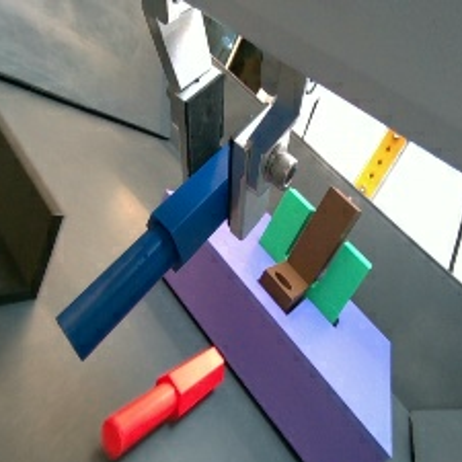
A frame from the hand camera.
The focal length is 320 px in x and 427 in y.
### Reading the scene left to right like a line of text, which comes first, the red peg near 185,387 or the lilac slab near 325,387?
The red peg

### If a loop walks image rows from top to bottom, which of the green block near 292,212 or the red peg near 185,387 does it hit first?
The green block

### Would an on-camera flash light the green block near 292,212 less strongly than the red peg near 185,387?
Yes

### Seen from the camera, does reaching the green block near 292,212 from its left put the hand between the red peg near 185,387 and the green block near 292,212?
Yes

### Which of the green block near 292,212 or the red peg near 185,387 sits with a smaller gap to the image's lower border?
The red peg

### Would the lilac slab near 325,387 be in the half of this photo touching the neighbouring image if the neighbour went on the left?
No

